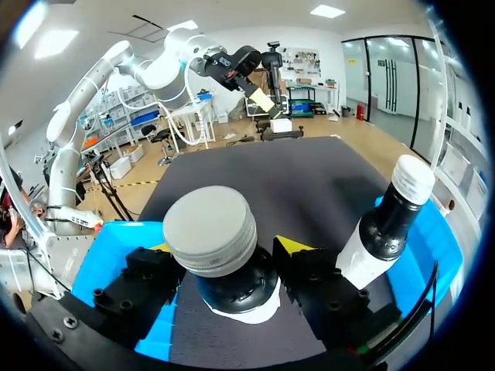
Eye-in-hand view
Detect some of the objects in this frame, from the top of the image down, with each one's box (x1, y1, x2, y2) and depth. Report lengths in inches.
- white table: [313, 86, 340, 114], 146.2 in
- blue plastic bin: [197, 94, 213, 100], 104.7 in
- white box: [143, 94, 155, 105], 131.2 in
- white table: [171, 100, 216, 141], 85.3 in
- red fire extinguisher: [356, 104, 365, 121], 120.7 in
- blue plastic bin: [131, 110, 159, 126], 136.0 in
- white storage bin: [217, 113, 228, 124], 147.0 in
- white box: [270, 118, 292, 133], 90.0 in
- black stool: [141, 124, 172, 166], 86.6 in
- white storage bin: [125, 145, 144, 163], 104.4 in
- white storage bin: [110, 157, 131, 179], 86.6 in

